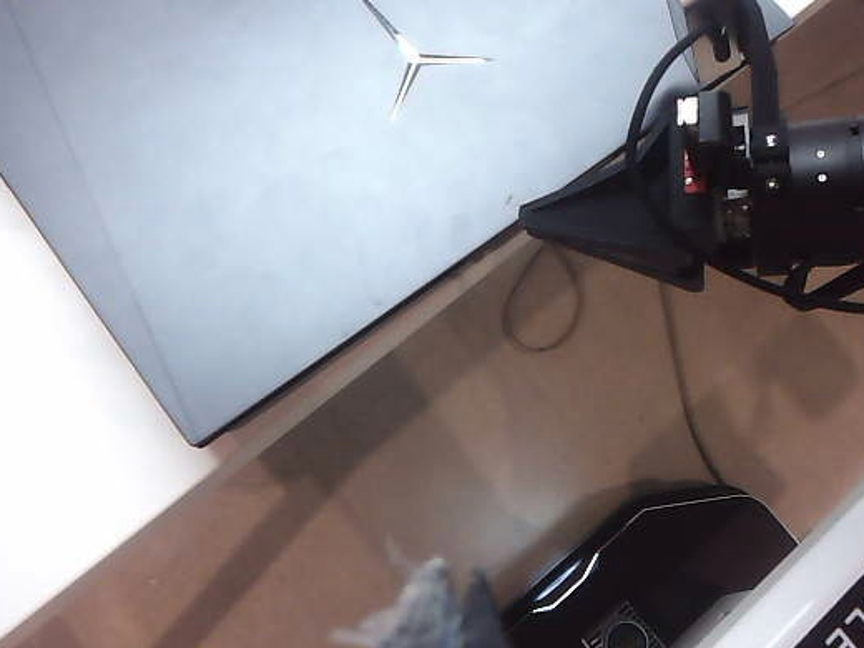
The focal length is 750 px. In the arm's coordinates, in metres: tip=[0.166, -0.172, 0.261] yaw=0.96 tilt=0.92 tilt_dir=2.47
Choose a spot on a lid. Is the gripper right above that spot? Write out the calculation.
Lid: pixel (279, 178)
Going straight down, the gripper lands at: (452, 613)
Gap right in the image ~ -0.092 m
Gap up in the image ~ 0.182 m
Image right, in the arm's axes = (cos(yaw), sin(yaw)) = (cos(0.96), sin(0.96)) = (0.574, 0.819)
Image up, in the arm's axes = (-sin(yaw), cos(yaw)) = (-0.819, 0.574)
Move = gap right * image right + gap up * image up = -0.092 * (0.574, 0.819) + 0.182 * (-0.819, 0.574) = (-0.202, 0.029) m
Goal = tip + move = (0.166, -0.172) + (-0.202, 0.029) = (-0.036, -0.143) m
Distance to move = sqrt((-0.202)**2 + 0.029**2) = 0.204 m
Lined up (within 0.02 m)? 0.204 >= 0.02, so no
